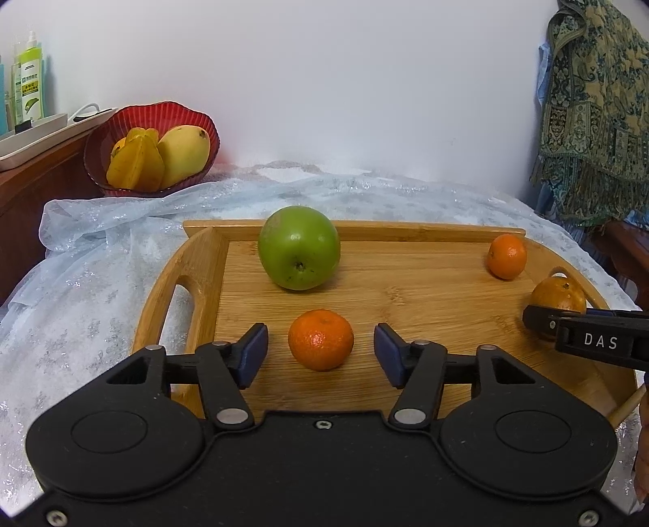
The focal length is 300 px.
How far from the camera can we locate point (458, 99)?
521 mm

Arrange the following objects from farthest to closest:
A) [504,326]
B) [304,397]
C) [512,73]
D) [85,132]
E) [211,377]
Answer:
[512,73], [85,132], [504,326], [304,397], [211,377]

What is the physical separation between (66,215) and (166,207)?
12.6 centimetres

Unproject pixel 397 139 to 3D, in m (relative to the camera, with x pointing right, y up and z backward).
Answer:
(0.149, 0.234, -0.566)

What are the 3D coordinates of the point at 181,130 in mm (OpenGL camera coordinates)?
(-190, 168, -351)

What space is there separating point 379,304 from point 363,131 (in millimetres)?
436

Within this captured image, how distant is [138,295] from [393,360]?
196 mm

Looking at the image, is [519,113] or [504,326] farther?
[519,113]

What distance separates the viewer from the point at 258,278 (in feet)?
0.750

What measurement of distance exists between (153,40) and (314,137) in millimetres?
385

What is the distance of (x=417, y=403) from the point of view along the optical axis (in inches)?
2.58

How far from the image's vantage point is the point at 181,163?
0.356m

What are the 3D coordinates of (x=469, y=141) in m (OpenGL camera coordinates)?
(0.319, 0.250, -0.574)

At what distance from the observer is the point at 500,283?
0.820ft

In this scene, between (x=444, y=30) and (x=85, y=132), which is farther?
(x=444, y=30)

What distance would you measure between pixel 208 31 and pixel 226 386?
57.9cm

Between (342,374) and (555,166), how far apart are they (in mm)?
647

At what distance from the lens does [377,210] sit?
37.6 cm

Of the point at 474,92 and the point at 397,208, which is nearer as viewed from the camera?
the point at 397,208

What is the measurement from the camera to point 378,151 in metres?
0.578

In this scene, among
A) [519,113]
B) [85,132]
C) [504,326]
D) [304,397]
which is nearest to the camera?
[304,397]

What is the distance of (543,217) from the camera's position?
58.1cm

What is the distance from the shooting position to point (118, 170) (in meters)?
0.313
